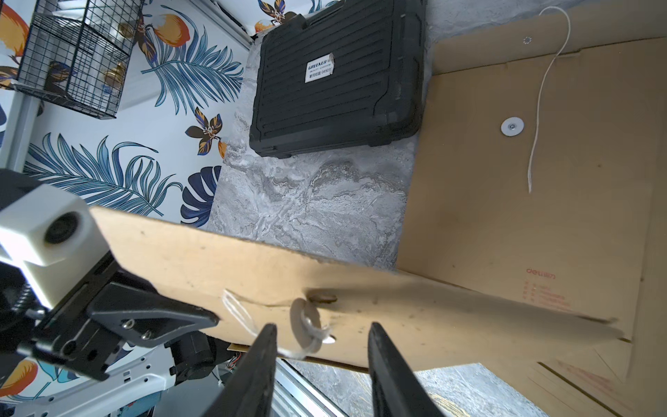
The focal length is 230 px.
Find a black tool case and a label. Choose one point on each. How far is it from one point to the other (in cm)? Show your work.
Black tool case: pixel (360, 106), depth ≈ 37.5 cm
Label: pixel (320, 67), depth ≈ 43.7 cm
Gap across the image ≈ 11.2 cm
Depth gap = 43.7 − 37.5 = 6.2 cm
Straight-line distance = √(gap across the image² + depth gap²) = √(11.2² + 6.2²) = 12.8 cm
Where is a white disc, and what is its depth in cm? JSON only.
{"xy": [512, 125], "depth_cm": 31.7}
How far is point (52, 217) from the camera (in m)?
0.136
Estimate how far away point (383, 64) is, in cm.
36.1
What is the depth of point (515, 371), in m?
0.281
